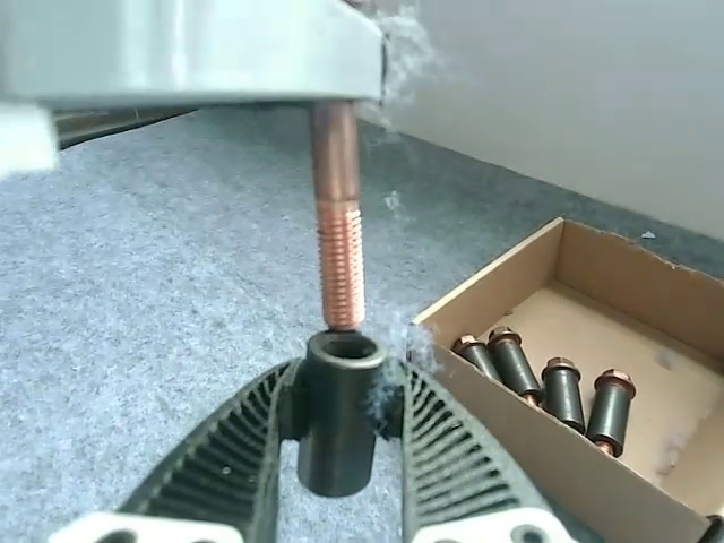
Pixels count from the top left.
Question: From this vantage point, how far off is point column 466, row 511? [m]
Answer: 0.079 m

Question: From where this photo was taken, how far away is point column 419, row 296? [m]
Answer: 0.360 m

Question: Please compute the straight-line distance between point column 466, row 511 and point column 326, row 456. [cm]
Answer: 4.2 cm

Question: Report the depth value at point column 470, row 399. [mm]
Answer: 254 mm

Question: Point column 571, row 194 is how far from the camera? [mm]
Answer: 478 mm

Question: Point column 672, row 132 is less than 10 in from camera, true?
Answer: no

